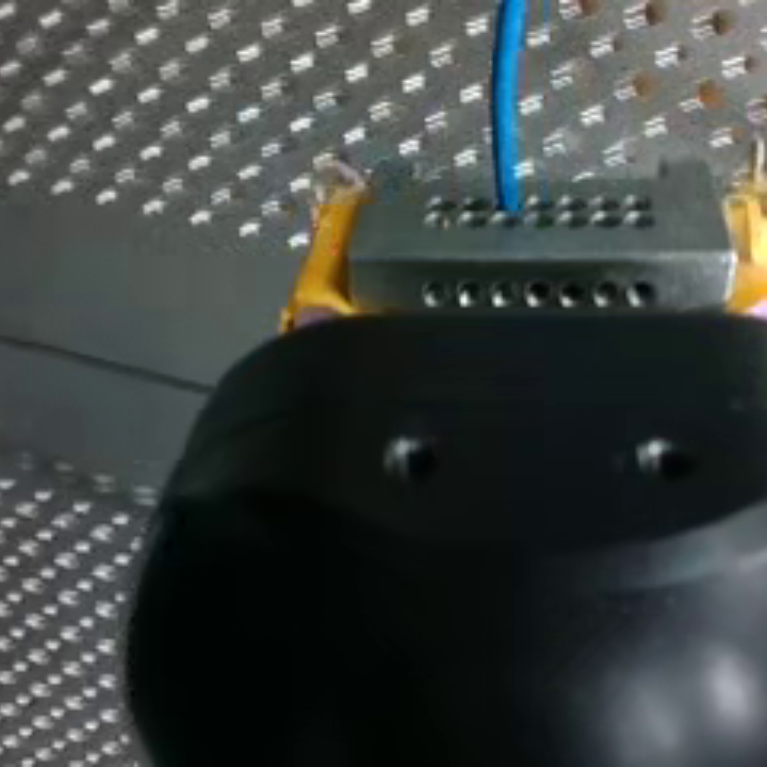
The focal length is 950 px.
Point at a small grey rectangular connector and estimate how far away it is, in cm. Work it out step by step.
Position in the image: (612, 244)
Edges: (353, 234), (727, 234)
Size in pixels = 727 - 353 = 374 px
Actual size ≈ 4.8 cm
Distance from the camera = focal length * actual size / size in pixels = 950 * 4.8 / 374 = 12.2 cm
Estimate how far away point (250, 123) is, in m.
0.335
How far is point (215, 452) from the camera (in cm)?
8.3
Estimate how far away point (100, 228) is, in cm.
36.8
